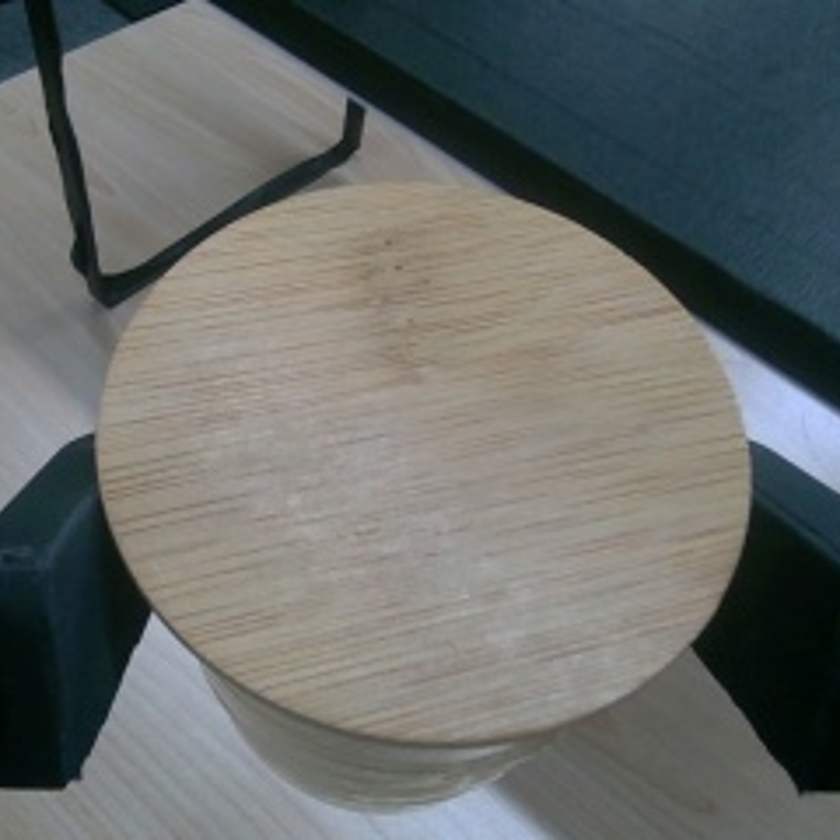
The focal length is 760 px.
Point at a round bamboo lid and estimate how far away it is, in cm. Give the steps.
Location: (425, 460)
Edges: (266, 210), (578, 717)
Size in pixels = sqrt((578 - 266)**2 + (717 - 210)**2) = 595 px
Real size ~ 6.4 cm
Depth = focal length * real size / size in pixels = 760 * 6.4 / 595 = 8.2 cm
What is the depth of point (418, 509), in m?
0.07
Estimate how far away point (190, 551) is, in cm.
7.1
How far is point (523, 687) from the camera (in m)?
0.07
